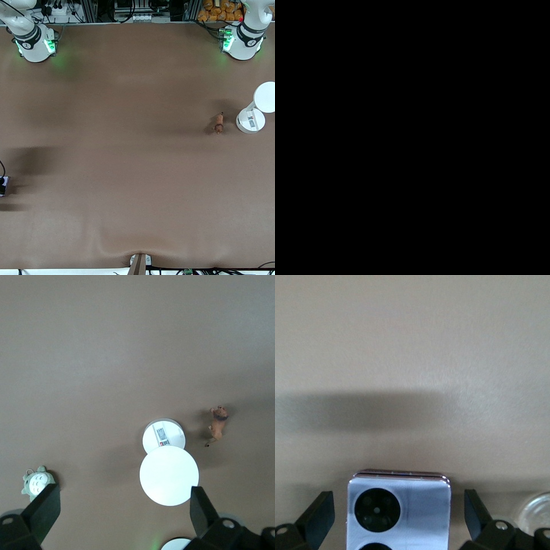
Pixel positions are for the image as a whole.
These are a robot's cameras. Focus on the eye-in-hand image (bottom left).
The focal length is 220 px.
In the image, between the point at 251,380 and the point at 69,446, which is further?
the point at 69,446

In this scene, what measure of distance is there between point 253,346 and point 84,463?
0.584 m

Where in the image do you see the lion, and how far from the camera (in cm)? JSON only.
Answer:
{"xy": [218, 425], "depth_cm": 57.0}

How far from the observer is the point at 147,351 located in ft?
1.974

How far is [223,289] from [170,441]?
1.352ft

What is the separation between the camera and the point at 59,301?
59.6cm

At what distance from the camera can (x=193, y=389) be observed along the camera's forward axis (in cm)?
61.1

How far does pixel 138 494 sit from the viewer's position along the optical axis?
68.9 centimetres

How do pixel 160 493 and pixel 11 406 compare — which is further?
pixel 11 406

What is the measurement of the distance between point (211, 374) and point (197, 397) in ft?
0.232

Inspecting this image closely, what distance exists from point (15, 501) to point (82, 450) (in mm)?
308

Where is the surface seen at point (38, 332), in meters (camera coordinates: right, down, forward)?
(-0.275, -0.222, 0.618)

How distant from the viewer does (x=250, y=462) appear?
2.087 ft

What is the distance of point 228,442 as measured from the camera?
2.069 ft

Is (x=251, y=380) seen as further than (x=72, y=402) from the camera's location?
No

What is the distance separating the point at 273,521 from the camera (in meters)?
0.665

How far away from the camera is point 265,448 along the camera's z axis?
0.624 meters

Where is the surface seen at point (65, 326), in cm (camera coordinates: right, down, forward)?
(-19.8, -23.4, 60.8)
